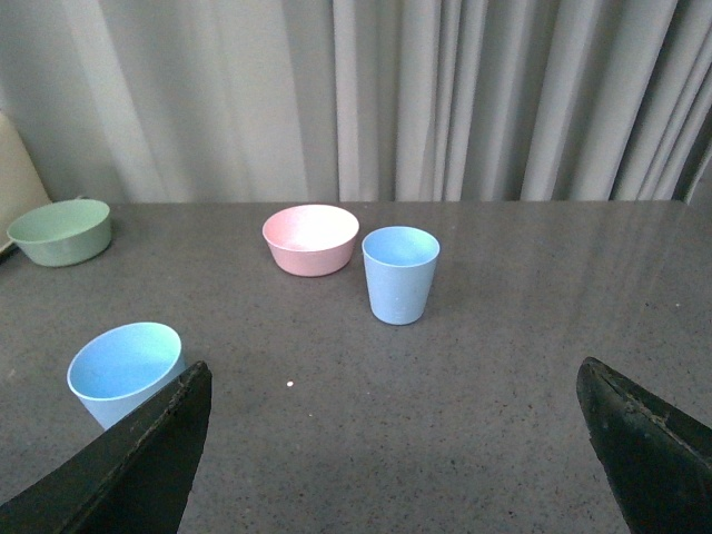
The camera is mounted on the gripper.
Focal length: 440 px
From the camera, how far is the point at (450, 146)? 66.9 cm
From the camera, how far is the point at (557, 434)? 35.2 cm
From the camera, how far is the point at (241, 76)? 62.5 cm
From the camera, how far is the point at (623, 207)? 70.3 cm
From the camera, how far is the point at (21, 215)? 62.5 cm
